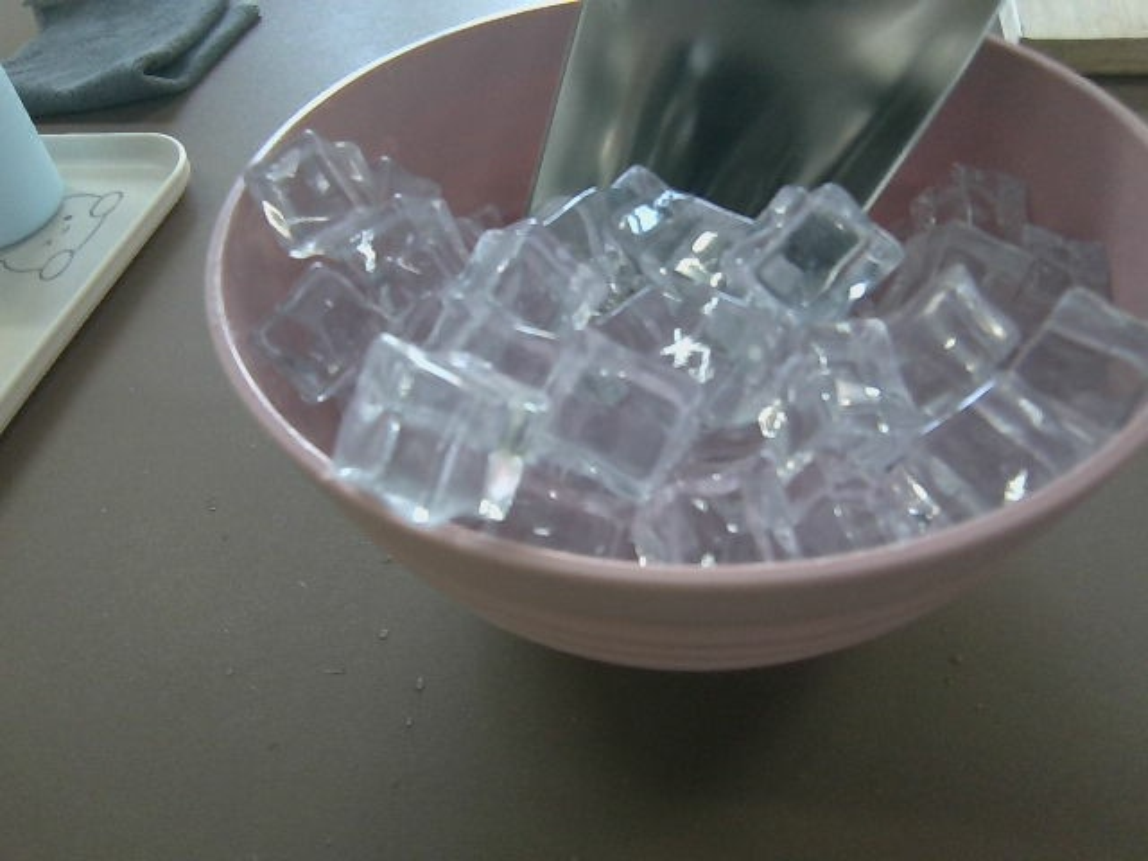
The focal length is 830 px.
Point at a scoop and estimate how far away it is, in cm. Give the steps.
Location: (743, 99)
Opposite edges: (555, 107), (937, 107)
Apparent span = 937 - 555 = 382 px
Real span: about 9.7 cm
Distance from the camera = focal length * real span / apparent span = 830 * 9.7 / 382 = 21.1 cm
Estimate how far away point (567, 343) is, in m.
0.171
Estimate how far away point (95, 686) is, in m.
0.230
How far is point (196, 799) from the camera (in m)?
0.207
